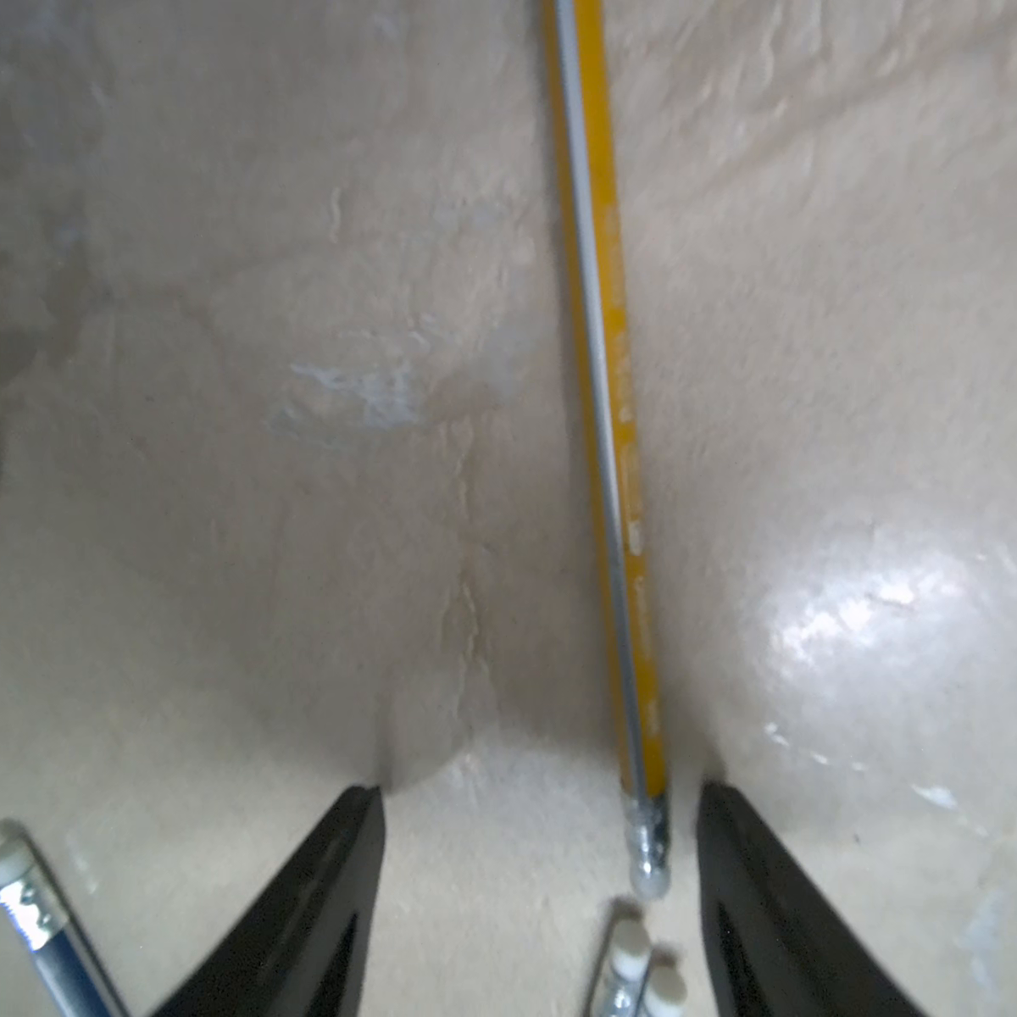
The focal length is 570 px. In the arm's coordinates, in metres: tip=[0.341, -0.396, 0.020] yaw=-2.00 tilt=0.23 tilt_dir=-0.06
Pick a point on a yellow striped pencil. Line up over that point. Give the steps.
Yellow striped pencil: pixel (605, 395)
Where the gripper would land: (549, 818)
Error right in the image ≈ 0.009 m
Error up in the image ≈ 0.065 m
Image right, in the arm's axes = (cos(yaw), sin(yaw)) = (cos(-2.00), sin(-2.00)) = (-0.416, -0.909)
Image up, in the arm's axes = (-sin(yaw), cos(yaw)) = (0.909, -0.416)
Move = error right × image right + error up × image up = 0.009 × (-0.416, -0.909) + 0.065 × (0.909, -0.416) = (0.055, -0.035) m
Goal = tip + move = (0.341, -0.396) + (0.055, -0.035) = (0.396, -0.431) m
Length of the move = √(0.055² + (-0.035)²) = 0.065 m
Already lined up (within 0.02 m)? 0.065 ≥ 0.02, so no
